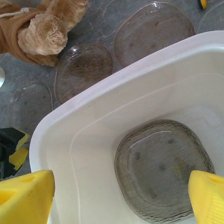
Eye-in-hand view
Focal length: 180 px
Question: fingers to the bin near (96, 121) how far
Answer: 0.134 metres

